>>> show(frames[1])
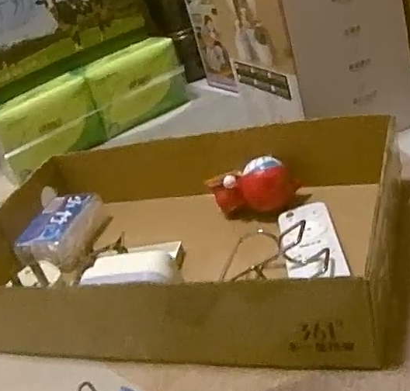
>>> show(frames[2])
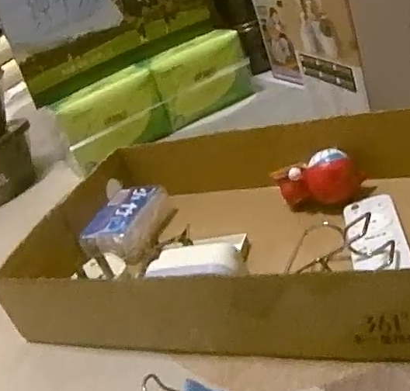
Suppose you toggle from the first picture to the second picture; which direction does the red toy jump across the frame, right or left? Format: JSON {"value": "right"}
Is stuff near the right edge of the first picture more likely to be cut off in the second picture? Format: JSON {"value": "yes"}
